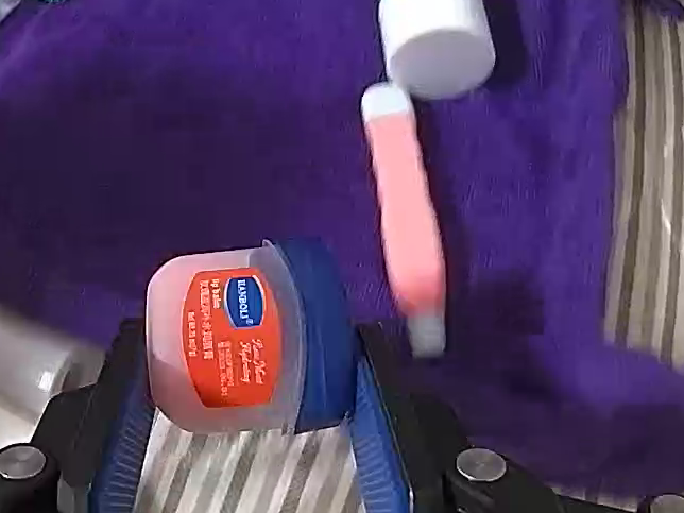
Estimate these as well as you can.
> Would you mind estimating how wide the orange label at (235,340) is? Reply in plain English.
Just about 17 millimetres.
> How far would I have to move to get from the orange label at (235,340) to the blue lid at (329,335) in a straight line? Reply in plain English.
Around 16 millimetres, point to point.
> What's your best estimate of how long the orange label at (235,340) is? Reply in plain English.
Somewhere around 25 millimetres.
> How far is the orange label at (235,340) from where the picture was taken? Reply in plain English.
Estimated at 110 millimetres.
